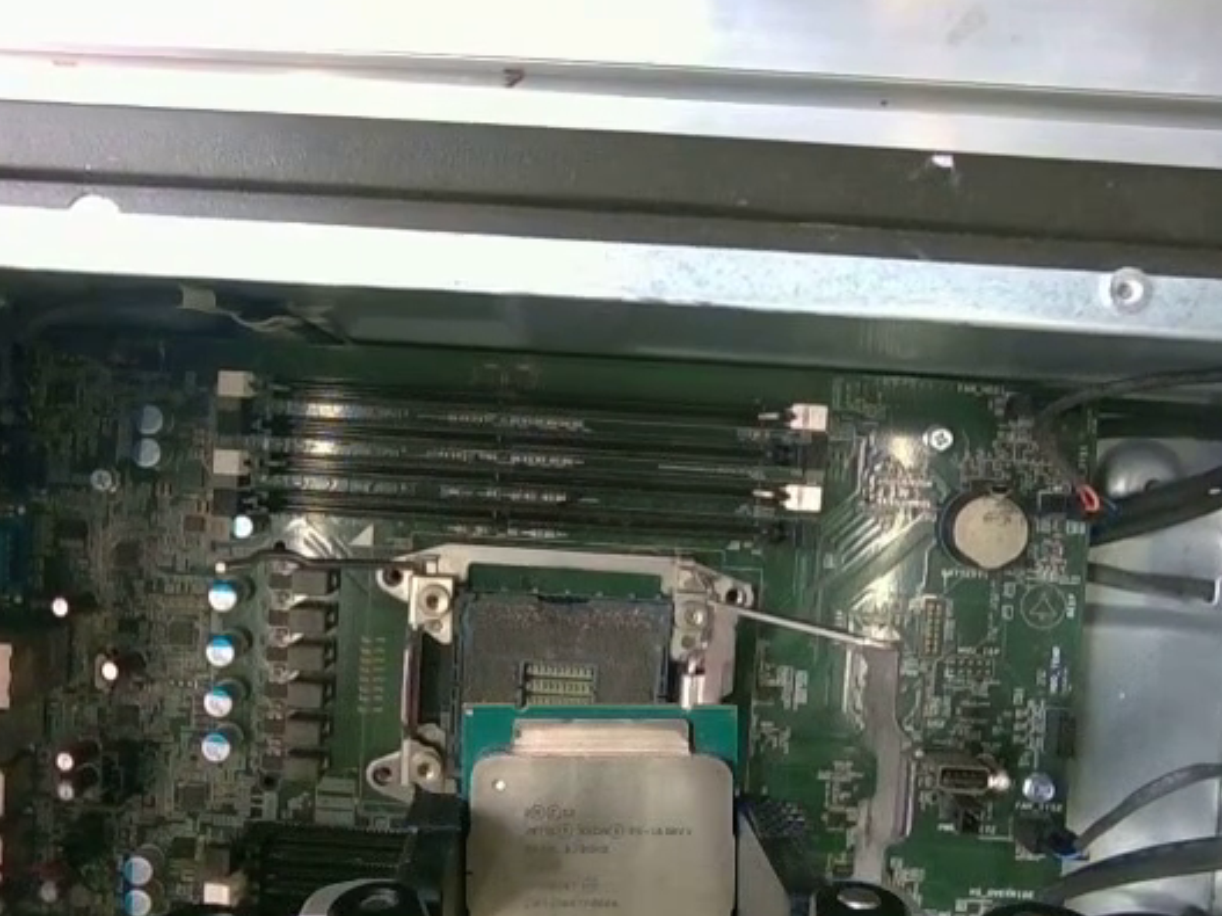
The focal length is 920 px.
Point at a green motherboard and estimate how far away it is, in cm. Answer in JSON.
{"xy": [896, 511], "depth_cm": 25.3}
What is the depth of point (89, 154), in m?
0.102
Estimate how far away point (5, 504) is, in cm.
25.4
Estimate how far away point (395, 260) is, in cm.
10.3
